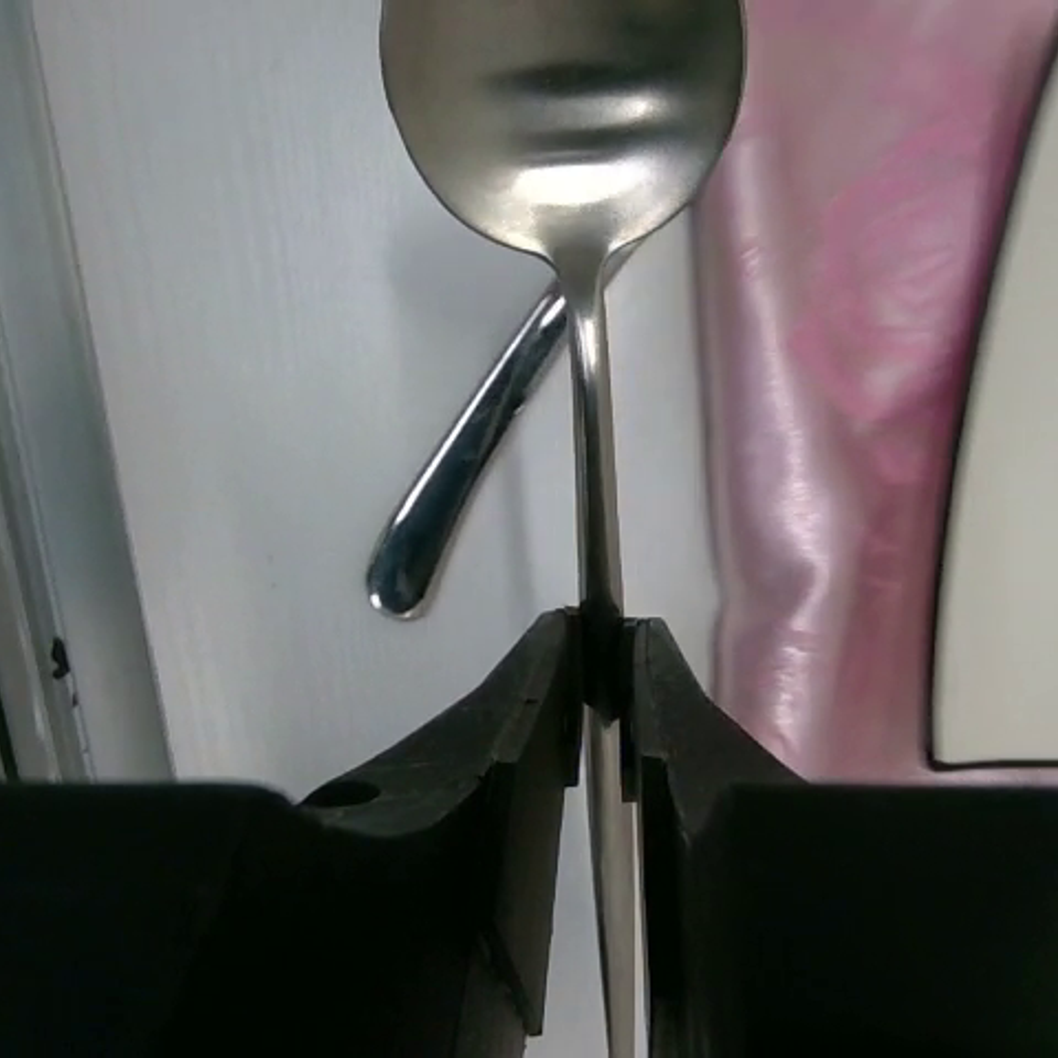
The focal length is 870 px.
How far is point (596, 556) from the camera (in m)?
0.145
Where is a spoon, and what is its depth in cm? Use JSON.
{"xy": [565, 122], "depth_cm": 11.2}
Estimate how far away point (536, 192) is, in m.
0.115
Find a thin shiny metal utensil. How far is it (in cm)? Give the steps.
Position in the image: (413, 545)
Edge pixels: (381, 611), (547, 290)
Apparent size = √((547 - 381)² + (611 - 290)²) = 361 px
Physical size ≈ 9.5 cm
Depth = focal length · physical size / apparent size = 870 · 9.5 / 361 = 22.9 cm
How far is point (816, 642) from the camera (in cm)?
24.7
